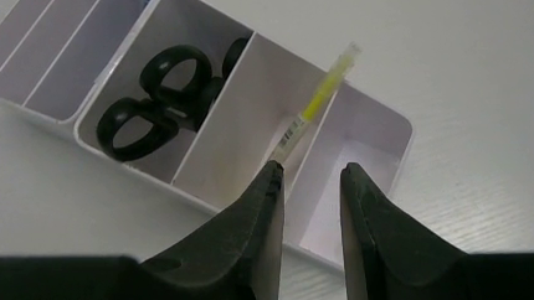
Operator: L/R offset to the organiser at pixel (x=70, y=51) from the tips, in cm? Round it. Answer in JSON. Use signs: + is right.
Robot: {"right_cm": -14}
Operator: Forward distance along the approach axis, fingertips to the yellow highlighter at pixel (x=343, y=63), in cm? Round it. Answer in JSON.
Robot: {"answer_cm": 11}
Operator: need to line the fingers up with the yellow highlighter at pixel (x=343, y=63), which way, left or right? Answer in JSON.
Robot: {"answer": "right"}
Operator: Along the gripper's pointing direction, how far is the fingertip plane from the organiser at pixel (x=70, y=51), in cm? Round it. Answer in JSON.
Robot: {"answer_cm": 12}
